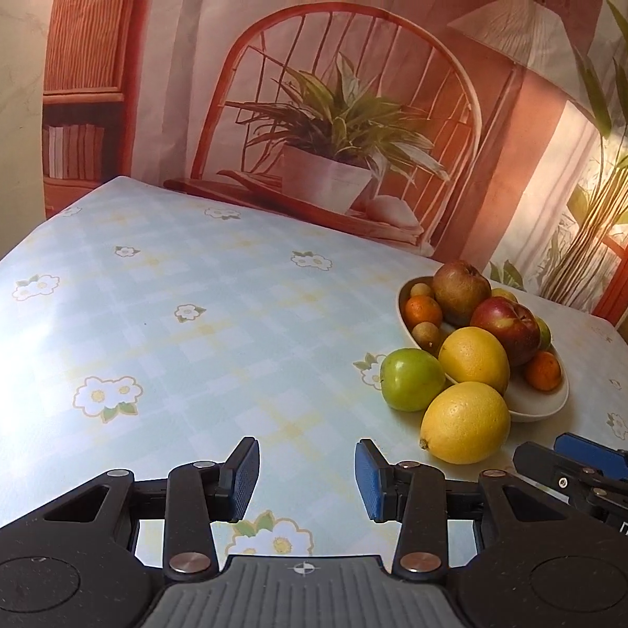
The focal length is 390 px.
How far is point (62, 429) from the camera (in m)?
0.20
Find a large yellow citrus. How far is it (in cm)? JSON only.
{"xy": [465, 424], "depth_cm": 22.9}
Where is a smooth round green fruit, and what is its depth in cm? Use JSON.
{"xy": [412, 376], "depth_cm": 25.9}
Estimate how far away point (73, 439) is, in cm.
20.0
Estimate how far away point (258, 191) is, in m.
0.59
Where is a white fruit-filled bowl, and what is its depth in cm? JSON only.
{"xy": [526, 403], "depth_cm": 32.1}
